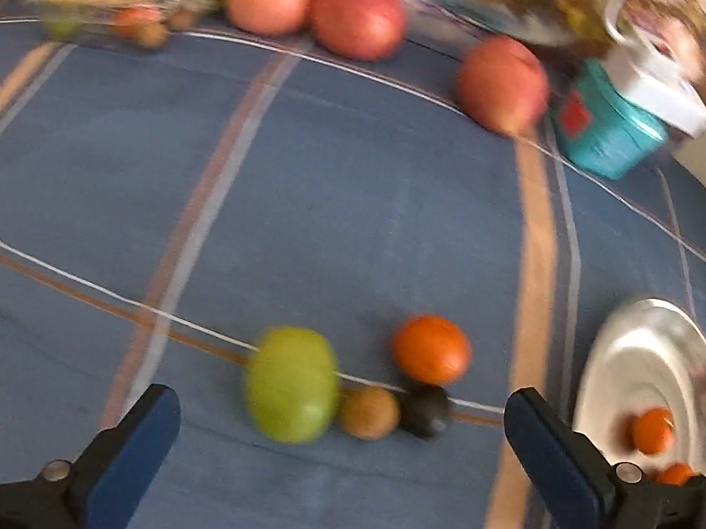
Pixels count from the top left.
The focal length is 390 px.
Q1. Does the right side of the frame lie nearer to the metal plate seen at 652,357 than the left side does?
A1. Yes

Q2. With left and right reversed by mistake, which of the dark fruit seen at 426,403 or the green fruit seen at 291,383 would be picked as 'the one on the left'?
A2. The dark fruit

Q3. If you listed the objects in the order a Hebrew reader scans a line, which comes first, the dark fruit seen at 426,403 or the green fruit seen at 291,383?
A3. The dark fruit

